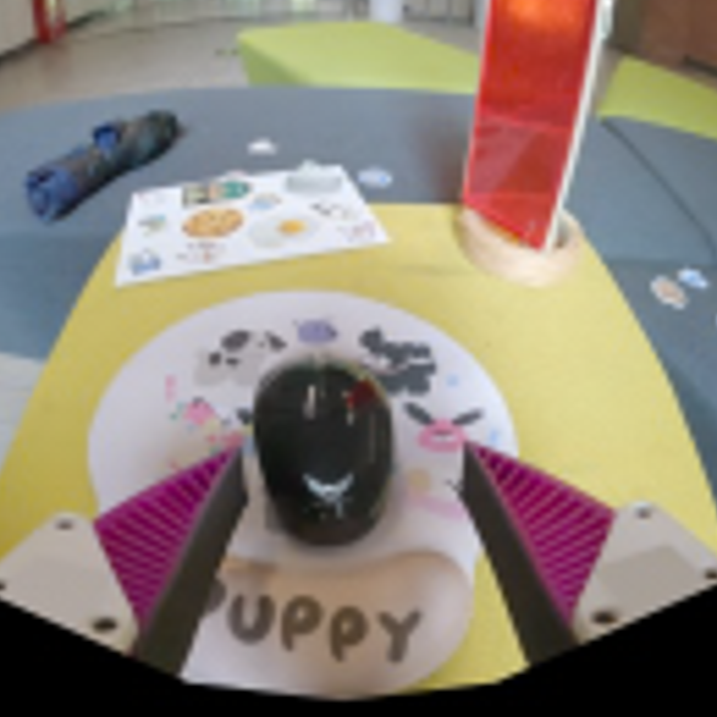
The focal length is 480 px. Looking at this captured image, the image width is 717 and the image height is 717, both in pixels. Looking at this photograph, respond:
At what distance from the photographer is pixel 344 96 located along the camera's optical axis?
72.0 centimetres

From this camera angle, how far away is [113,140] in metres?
0.492

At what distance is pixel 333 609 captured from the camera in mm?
173

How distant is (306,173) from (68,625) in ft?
1.455

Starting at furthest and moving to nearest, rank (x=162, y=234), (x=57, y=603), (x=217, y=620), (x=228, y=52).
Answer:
(x=228, y=52) → (x=162, y=234) → (x=217, y=620) → (x=57, y=603)

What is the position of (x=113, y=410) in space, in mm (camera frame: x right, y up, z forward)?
(-139, -36, 252)

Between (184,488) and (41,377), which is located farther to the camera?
(41,377)

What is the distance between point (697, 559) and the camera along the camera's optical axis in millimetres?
75

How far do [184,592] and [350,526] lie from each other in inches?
4.51

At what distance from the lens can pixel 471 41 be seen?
2.963m

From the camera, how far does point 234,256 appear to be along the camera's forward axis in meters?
0.351

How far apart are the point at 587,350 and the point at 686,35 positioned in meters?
5.280

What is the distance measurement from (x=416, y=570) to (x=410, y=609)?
2.1cm

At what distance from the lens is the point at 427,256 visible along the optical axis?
0.360 meters

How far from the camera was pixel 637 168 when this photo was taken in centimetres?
63.0

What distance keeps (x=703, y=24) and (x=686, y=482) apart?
5709mm

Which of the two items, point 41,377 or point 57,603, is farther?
point 41,377

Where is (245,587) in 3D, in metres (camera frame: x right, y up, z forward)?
(-0.045, -0.097, 0.180)

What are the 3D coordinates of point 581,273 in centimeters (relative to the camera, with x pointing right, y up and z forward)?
(18.1, 6.2, 35.8)

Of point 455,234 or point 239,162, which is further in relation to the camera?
point 239,162

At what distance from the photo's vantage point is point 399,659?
0.160 m

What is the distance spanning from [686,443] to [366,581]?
0.214 metres

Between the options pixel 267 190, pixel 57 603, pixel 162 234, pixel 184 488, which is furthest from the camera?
pixel 267 190
